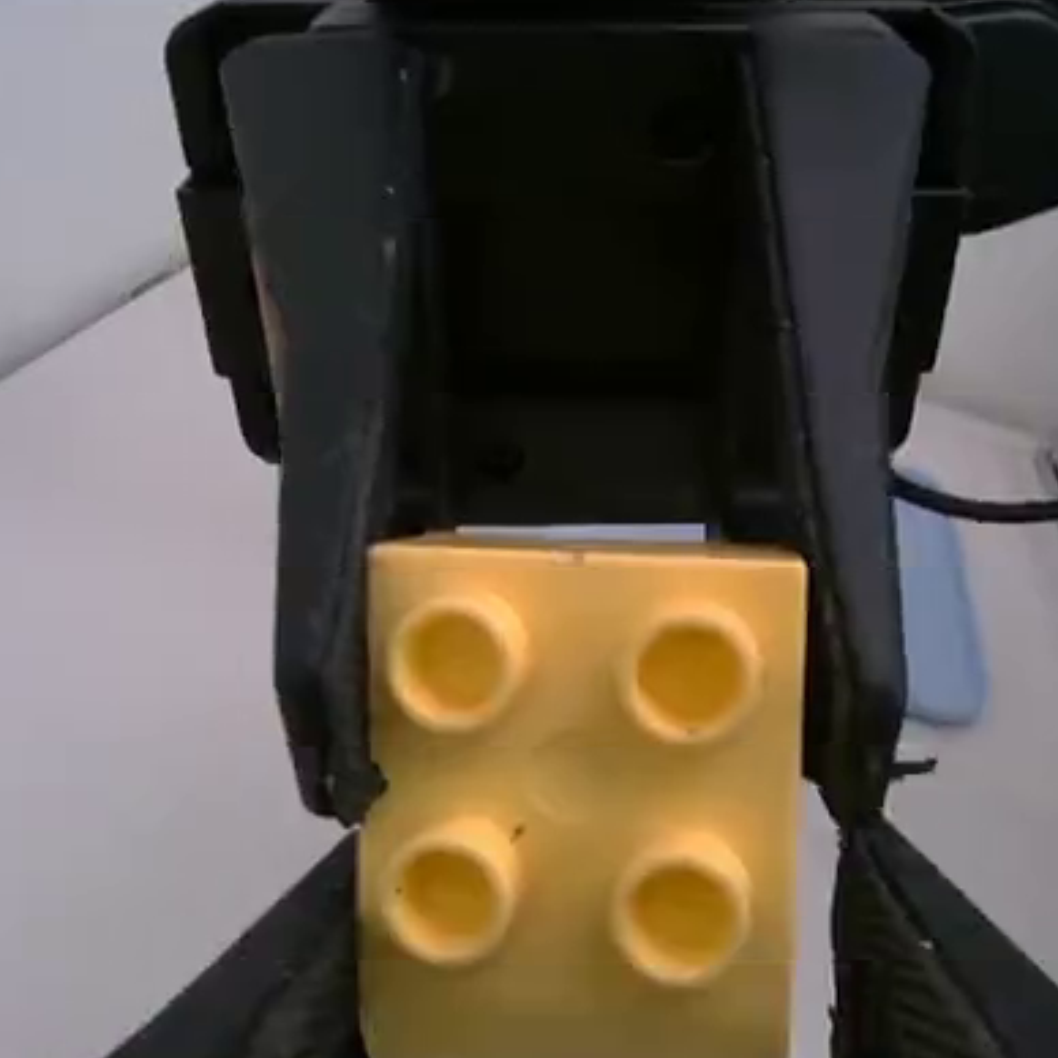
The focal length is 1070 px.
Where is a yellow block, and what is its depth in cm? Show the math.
Position in the image: (579, 841)
Opposite edges: (370, 820), (795, 836)
Size in the image = √((795 - 370)² + (836 - 820)²) = 425 px
True size ≈ 3.0 cm
Depth = focal length · true size / size in the image = 1070 · 3.0 / 425 = 7.6 cm
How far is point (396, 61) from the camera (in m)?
0.11
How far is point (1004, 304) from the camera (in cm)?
87.5
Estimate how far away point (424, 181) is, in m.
0.12
